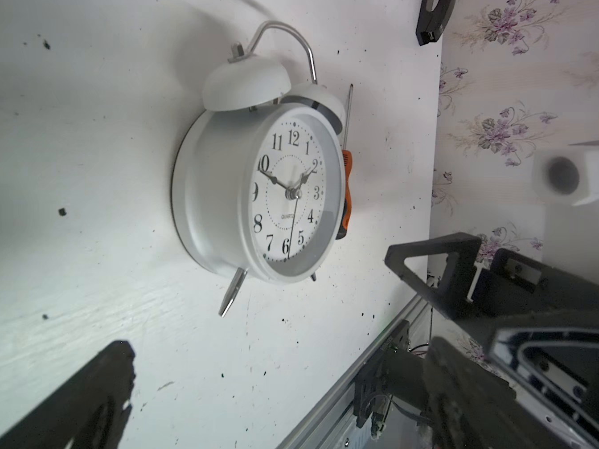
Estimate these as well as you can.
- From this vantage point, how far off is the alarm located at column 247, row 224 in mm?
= 147
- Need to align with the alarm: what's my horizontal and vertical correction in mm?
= left by 16, up by 4
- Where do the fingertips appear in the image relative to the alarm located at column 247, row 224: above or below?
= below
